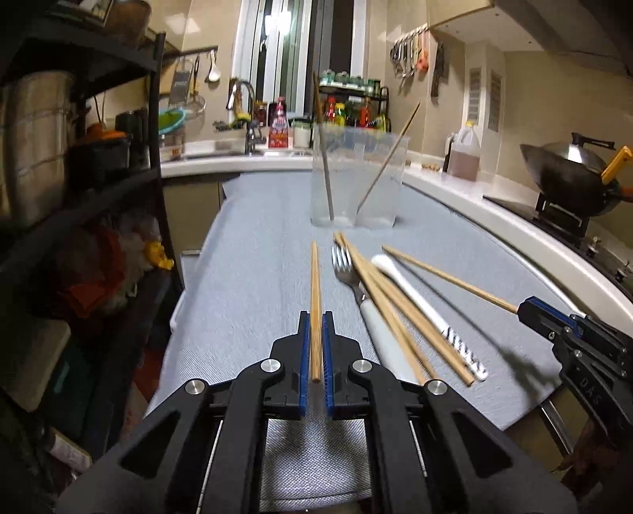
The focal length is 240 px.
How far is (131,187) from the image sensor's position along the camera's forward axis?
0.49 metres

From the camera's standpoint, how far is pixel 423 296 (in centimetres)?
22.9

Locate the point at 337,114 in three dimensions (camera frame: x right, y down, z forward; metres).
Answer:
(0.103, -0.732, 1.088)

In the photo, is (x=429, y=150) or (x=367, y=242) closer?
(x=367, y=242)

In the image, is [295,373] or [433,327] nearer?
[295,373]

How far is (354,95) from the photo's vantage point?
1080 mm

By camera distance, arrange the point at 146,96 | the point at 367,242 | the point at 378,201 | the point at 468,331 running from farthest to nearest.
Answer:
1. the point at 146,96
2. the point at 378,201
3. the point at 367,242
4. the point at 468,331

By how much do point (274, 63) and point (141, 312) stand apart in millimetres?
1418

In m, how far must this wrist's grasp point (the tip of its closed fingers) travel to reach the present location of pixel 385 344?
0.07

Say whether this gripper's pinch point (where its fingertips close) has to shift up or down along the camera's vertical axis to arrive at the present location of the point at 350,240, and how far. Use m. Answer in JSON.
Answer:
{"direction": "up", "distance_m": 0.057}

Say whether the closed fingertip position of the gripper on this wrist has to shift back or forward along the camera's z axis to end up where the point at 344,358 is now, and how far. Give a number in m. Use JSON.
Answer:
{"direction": "back", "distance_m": 0.044}

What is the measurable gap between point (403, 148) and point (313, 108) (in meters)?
1.07

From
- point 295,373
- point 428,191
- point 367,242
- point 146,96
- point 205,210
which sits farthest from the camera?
point 146,96

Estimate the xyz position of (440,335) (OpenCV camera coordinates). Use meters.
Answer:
(0.103, 0.066, 0.179)

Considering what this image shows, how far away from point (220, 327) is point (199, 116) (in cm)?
132.4

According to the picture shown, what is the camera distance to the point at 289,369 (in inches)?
3.12

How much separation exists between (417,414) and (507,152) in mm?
1204

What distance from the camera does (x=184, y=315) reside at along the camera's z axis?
18.6 cm

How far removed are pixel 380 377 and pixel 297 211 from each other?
1.258 feet

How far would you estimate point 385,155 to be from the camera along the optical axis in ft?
1.11

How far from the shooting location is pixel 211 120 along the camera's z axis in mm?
1078

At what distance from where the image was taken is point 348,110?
1127 mm

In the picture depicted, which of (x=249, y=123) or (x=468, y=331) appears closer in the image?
(x=468, y=331)

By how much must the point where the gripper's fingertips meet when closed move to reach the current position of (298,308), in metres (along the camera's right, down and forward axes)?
(-0.016, 0.009, 0.075)

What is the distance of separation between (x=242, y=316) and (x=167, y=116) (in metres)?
1.14

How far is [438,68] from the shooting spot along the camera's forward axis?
71.1 cm

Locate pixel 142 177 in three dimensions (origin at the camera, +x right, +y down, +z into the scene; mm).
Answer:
(-511, -234, 549)
